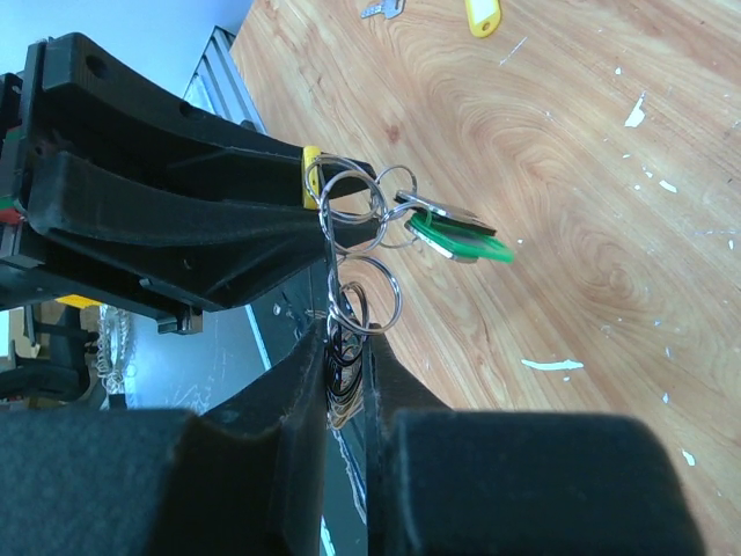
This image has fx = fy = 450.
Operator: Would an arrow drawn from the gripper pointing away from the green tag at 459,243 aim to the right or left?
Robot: Left.
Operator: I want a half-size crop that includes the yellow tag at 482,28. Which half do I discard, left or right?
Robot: Left.
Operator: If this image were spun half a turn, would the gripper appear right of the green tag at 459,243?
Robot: Yes.
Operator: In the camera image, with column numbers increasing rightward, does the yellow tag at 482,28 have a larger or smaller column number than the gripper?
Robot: Larger.
